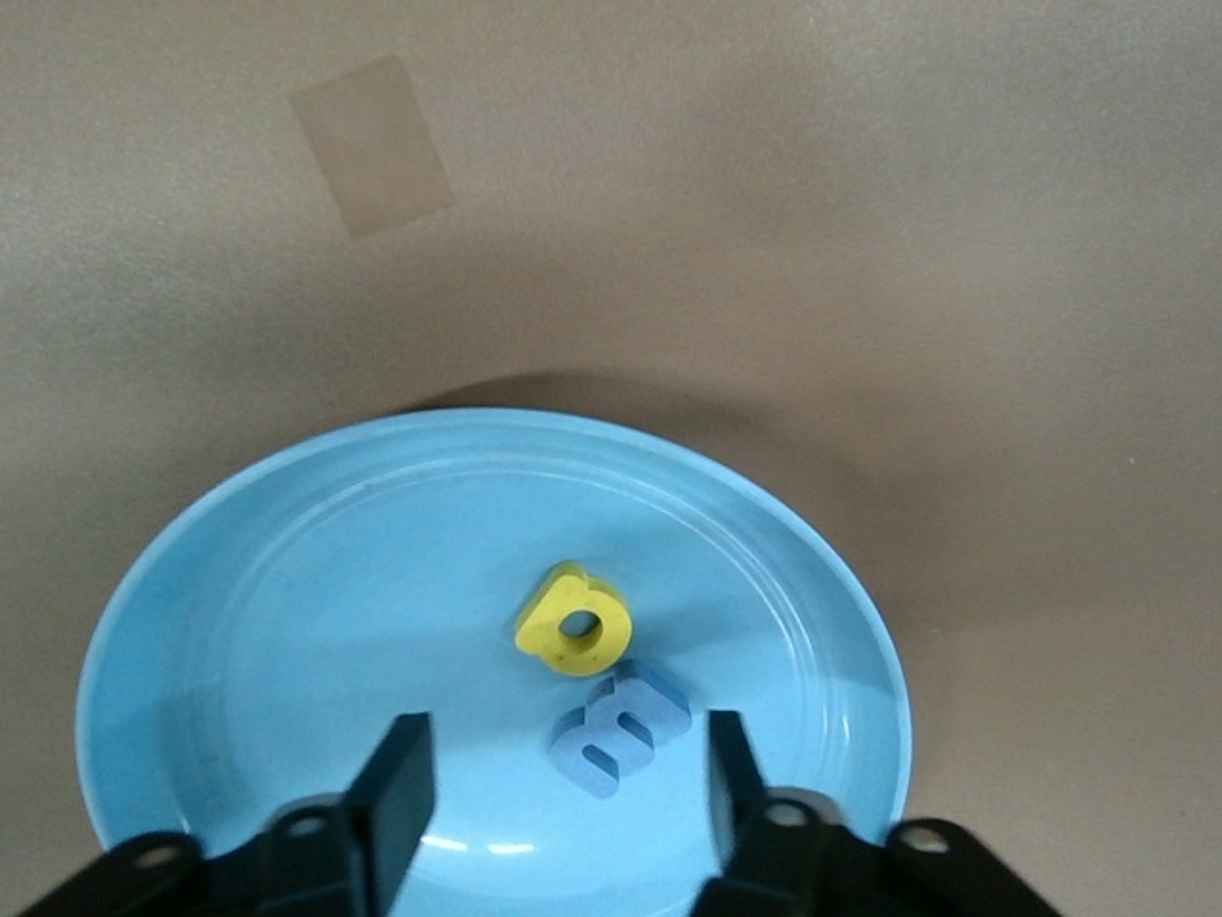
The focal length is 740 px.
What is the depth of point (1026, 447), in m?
0.18
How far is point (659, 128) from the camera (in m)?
0.15
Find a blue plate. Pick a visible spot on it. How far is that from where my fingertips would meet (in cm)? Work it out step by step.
Where the fingertips would meet: pixel (570, 746), depth: about 16.4 cm
Blue plate: pixel (340, 591), depth: about 18.0 cm
Forward = object depth - fingertip depth = 18.0 - 16.4 = 1.6 cm
Right of the fingertips: about -5.7 cm
Down from the fingertips: about -3.2 cm
Straight-line distance = sqrt(forward^2 + right^2 + down^2) = sqrt(1.6^2 + (-5.7)^2 + (-3.2)^2) = 6.7 cm
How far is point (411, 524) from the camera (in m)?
0.17
